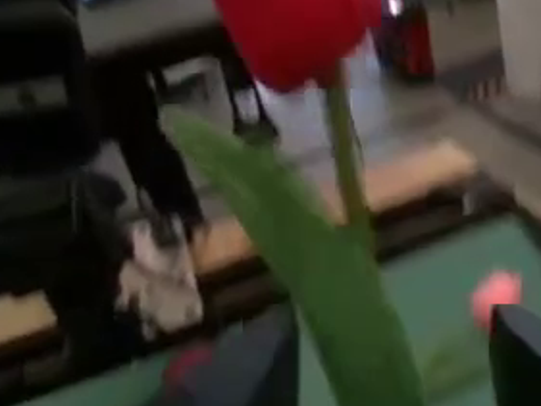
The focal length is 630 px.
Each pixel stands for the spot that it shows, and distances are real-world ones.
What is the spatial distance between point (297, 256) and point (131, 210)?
17.85 inches

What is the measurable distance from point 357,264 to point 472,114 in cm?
267.9

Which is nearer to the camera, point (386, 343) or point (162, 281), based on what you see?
point (386, 343)

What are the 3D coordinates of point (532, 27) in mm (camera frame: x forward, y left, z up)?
(2491, -1075, 720)

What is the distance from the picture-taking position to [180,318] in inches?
20.35

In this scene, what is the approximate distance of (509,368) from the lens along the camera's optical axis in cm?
9.3

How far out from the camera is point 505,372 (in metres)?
0.096

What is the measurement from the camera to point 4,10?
0.235 metres

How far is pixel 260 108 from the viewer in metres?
3.134

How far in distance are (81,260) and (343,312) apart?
1.291ft

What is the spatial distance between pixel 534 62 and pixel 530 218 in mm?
2333

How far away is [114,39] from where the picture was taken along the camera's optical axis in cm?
93.7

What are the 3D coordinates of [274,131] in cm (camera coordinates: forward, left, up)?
(300.5, -2.7, 33.5)

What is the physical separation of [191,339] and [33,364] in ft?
0.431

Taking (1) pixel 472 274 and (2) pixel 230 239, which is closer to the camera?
(1) pixel 472 274

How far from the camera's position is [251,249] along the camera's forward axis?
1.945 ft

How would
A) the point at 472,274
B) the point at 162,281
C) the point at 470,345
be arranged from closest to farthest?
the point at 470,345 → the point at 472,274 → the point at 162,281

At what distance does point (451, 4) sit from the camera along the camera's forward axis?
12.987 feet

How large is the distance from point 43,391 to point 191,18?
61.1cm

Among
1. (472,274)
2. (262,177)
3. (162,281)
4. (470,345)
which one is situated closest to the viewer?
(262,177)

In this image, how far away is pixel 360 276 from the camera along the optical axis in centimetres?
11.8

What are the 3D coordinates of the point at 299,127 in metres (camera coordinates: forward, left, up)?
(2.977, -0.144, 0.352)
